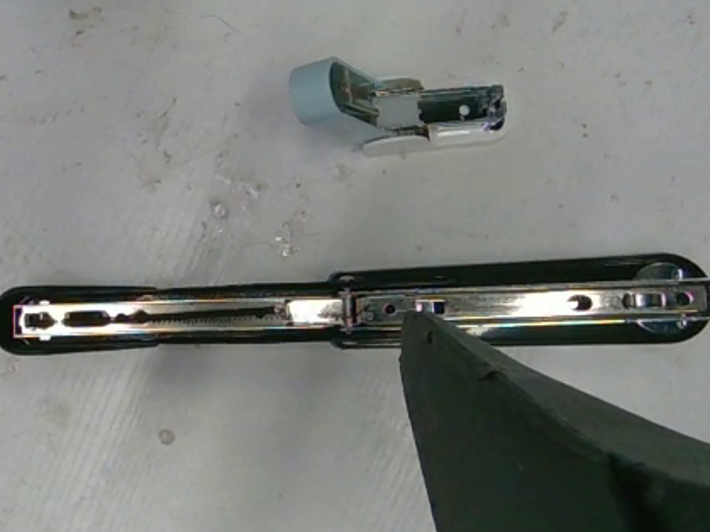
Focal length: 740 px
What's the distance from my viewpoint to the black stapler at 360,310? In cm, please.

29.3 centimeters.

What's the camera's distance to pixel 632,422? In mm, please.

98 millimeters.

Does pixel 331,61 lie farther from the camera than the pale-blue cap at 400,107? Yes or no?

No.

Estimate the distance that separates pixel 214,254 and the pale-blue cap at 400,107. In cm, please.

9.9 centimeters.

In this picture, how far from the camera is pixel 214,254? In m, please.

0.313 meters.

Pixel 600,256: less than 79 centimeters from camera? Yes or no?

Yes.

